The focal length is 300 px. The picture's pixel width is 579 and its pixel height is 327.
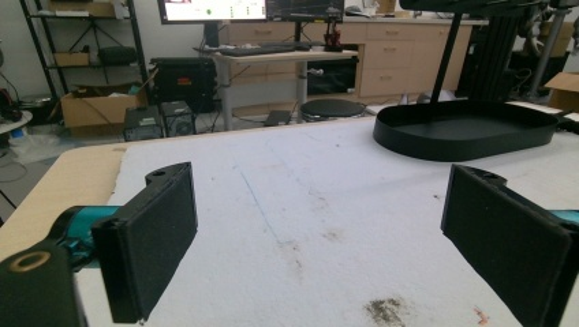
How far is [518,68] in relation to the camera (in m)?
3.20

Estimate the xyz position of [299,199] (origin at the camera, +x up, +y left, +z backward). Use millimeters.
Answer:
(-36, -10, -294)

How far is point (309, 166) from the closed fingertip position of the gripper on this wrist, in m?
0.24

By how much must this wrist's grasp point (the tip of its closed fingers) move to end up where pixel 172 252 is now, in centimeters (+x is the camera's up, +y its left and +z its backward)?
(-1.7, 4.1, 3.4)

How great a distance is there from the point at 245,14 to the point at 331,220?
5.582 ft

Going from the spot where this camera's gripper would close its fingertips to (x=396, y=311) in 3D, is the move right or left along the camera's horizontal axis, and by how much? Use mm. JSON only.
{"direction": "right", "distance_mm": 56}

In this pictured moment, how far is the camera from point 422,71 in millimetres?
3102

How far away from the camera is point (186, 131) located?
1.62 metres

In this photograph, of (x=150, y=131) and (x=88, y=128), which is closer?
(x=150, y=131)

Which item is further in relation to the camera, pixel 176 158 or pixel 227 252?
pixel 176 158

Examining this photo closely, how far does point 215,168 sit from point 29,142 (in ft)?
8.20

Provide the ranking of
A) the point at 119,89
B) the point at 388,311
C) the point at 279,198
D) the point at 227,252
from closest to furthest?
1. the point at 388,311
2. the point at 227,252
3. the point at 279,198
4. the point at 119,89

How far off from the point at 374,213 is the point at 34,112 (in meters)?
3.02

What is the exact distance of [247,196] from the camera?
0.979 ft

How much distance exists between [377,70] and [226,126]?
1.78 meters

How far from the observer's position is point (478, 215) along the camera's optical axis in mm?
83

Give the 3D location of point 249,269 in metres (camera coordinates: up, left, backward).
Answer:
(-0.075, 0.029, -0.211)

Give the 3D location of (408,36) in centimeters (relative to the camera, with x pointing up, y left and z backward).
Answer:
(125.5, -117.0, -289.3)

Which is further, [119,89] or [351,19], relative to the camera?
[351,19]

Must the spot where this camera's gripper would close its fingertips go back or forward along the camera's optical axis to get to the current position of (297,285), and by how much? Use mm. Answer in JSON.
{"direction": "forward", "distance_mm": 84}

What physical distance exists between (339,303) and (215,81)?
2550mm

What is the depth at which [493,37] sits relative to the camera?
92.38 inches

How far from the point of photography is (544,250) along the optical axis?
6.2cm

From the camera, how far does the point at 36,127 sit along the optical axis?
7.799 ft

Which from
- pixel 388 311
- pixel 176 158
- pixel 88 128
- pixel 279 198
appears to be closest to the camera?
pixel 388 311

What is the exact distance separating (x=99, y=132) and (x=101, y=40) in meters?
0.97

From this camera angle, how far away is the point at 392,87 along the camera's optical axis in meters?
3.07
